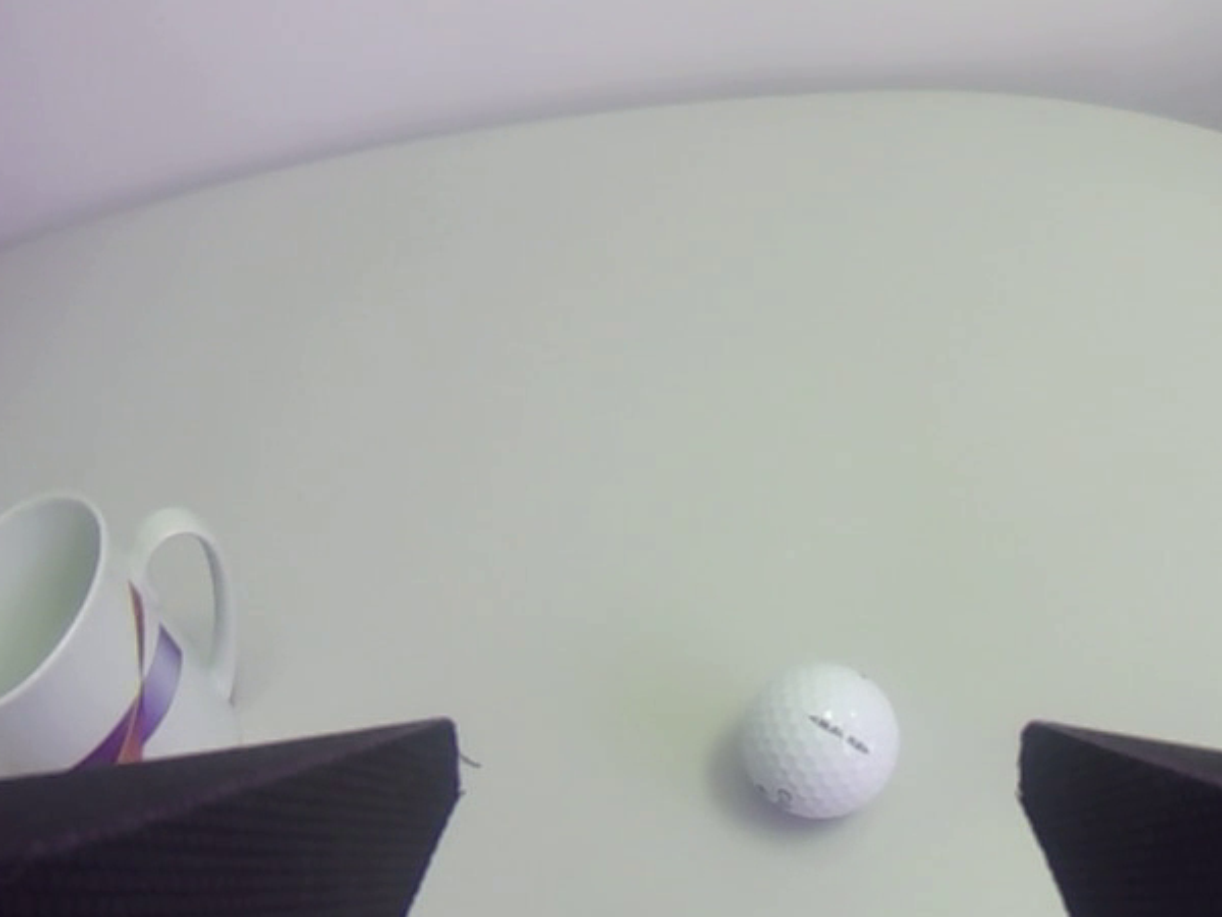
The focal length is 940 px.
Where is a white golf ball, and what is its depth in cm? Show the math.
Pixel: (817, 730)
Edges: (755, 701), (887, 780)
Size in the image = √((887 − 755)² + (780 − 701)²) = 154 px
Physical size ≈ 4.2 cm
Distance from the camera = focal length × physical size ÷ size in the image = 940 × 4.2 ÷ 154 = 25.6 cm
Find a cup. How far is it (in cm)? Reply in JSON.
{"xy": [58, 665], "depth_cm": 19.2}
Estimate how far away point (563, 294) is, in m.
0.436
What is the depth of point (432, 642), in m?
0.311
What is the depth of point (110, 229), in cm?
57.5
